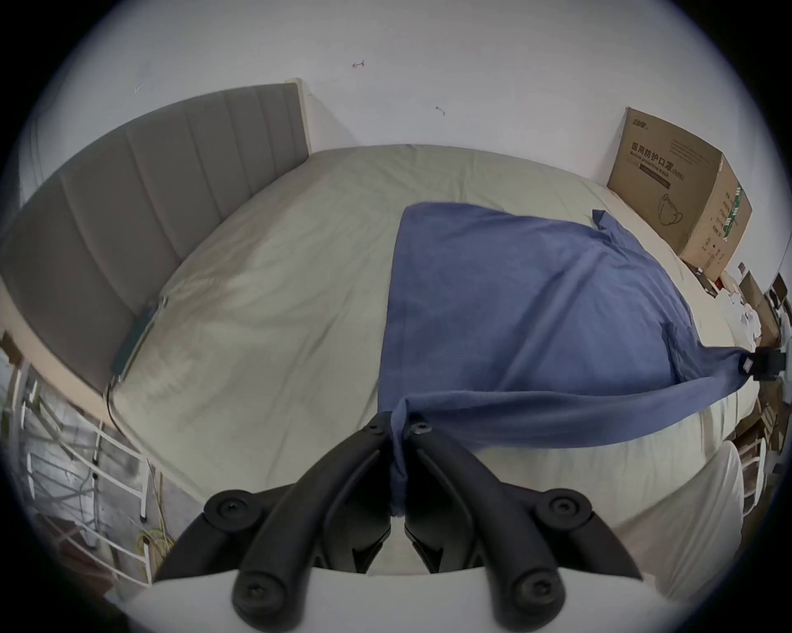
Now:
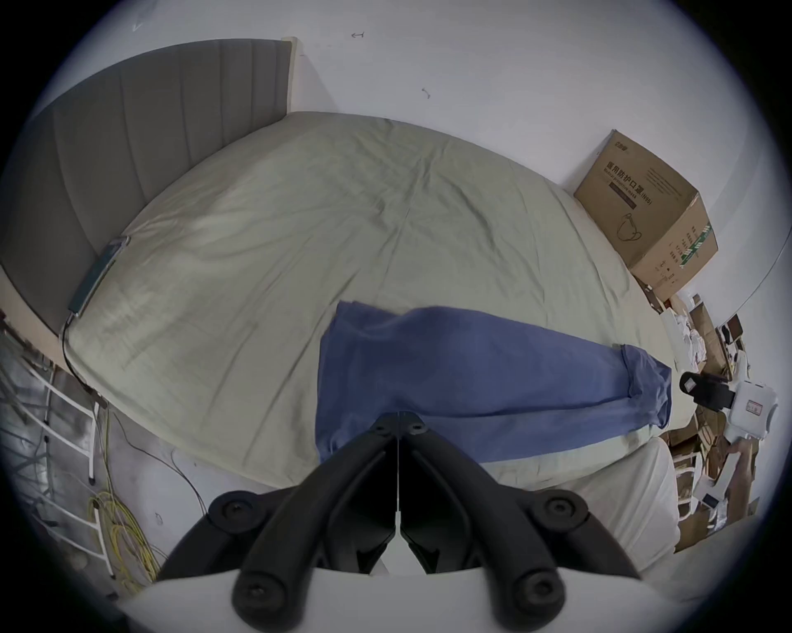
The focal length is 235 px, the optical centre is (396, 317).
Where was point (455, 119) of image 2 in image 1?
[475, 131]
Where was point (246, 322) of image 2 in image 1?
[295, 387]
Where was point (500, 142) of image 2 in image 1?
[524, 146]
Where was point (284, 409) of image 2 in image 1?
hidden
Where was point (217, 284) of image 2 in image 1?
[260, 346]
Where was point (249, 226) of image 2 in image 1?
[287, 279]
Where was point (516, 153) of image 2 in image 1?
[542, 154]
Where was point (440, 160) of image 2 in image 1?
[472, 177]
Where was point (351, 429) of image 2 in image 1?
hidden
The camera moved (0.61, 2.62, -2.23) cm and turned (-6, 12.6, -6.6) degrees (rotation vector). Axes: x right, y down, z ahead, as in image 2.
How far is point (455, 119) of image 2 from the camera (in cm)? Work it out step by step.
Same point in image 1: (475, 131)
Lens distortion: too large to triangulate
Estimated depth ≈ 75.4 cm
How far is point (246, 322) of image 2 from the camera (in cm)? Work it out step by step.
Same point in image 1: (295, 387)
Lens distortion: too large to triangulate
Estimated depth ≈ 19.7 cm
